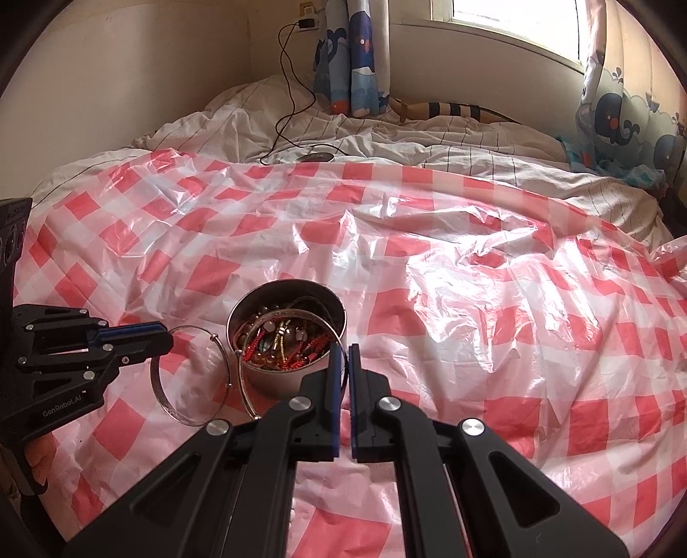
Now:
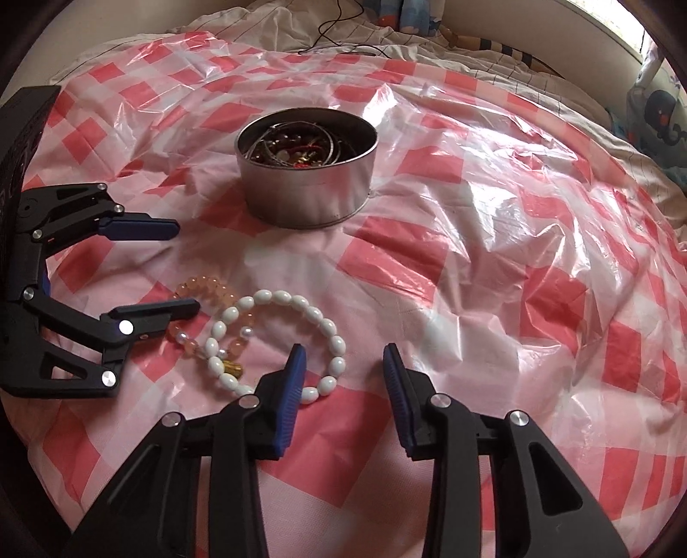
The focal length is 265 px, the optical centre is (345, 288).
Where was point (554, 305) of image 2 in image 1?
[510, 428]
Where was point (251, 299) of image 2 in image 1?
hidden
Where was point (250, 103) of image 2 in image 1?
[226, 256]
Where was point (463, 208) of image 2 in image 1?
[429, 362]
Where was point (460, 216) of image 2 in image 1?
[427, 371]
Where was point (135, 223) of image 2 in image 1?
moved
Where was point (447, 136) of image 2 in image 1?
[410, 266]
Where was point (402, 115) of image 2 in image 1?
[367, 248]
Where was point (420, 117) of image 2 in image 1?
[383, 244]
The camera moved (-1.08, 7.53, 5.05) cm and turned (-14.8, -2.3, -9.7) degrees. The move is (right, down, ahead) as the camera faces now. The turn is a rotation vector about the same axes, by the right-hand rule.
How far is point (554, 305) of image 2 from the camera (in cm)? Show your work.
Same point in image 1: (510, 428)
Lens distortion: too large to triangulate
Depth by eye ≈ 12.7 cm
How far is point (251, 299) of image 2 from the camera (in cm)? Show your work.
Same point in image 1: hidden, so can't triangulate
Depth by eye ≈ 13.6 cm
